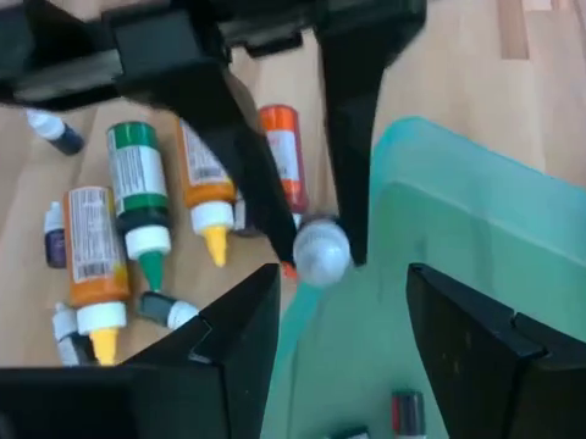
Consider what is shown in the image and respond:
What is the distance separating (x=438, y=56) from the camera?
1.078 ft

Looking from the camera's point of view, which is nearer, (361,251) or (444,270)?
(361,251)

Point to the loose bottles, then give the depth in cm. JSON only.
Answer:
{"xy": [133, 183], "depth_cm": 27.3}

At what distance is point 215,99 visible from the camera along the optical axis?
4.65 inches

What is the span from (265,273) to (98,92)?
0.094 metres

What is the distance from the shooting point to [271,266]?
0.108 meters

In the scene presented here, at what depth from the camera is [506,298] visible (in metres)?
0.258

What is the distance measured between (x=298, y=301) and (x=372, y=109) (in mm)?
176

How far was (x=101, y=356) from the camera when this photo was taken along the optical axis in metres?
0.250

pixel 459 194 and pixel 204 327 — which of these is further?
pixel 459 194

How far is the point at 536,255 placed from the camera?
26.5cm

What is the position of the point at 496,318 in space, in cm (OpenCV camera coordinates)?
(3.9, 1.9, 7.3)

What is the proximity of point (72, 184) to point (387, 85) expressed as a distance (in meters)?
0.261

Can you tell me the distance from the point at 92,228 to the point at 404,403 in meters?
0.224

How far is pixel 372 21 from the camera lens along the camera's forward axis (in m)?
0.105

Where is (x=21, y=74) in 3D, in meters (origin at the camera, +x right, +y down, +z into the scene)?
(-0.074, -0.039, 0.112)

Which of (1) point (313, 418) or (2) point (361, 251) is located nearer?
(2) point (361, 251)

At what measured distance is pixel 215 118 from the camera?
0.402 ft
